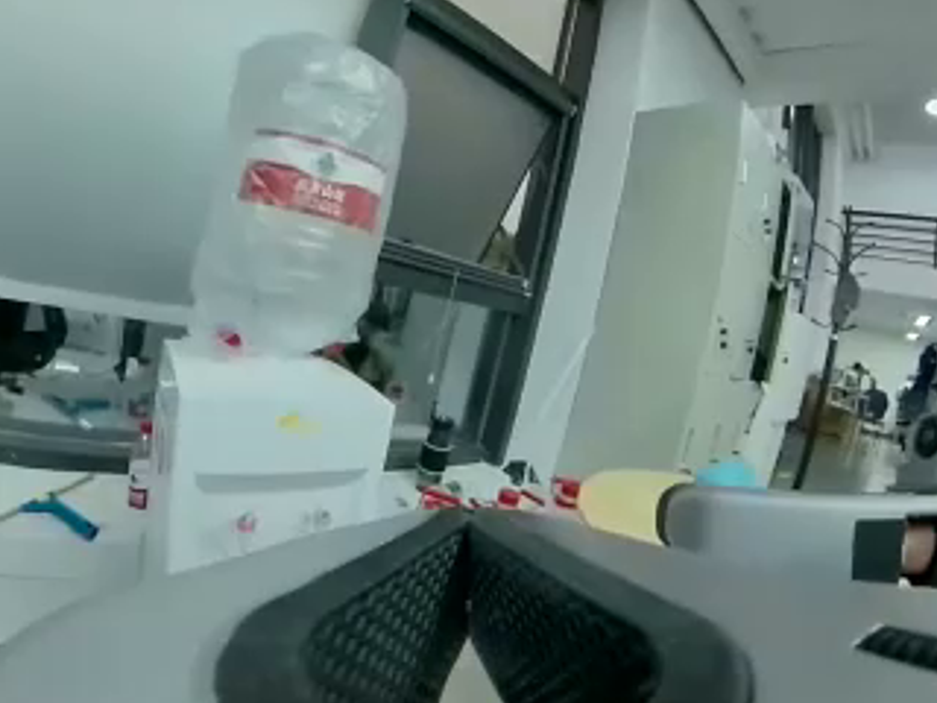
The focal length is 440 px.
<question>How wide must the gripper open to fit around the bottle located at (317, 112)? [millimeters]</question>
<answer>About 231 millimetres</answer>
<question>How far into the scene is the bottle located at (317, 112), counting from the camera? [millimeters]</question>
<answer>About 535 millimetres</answer>
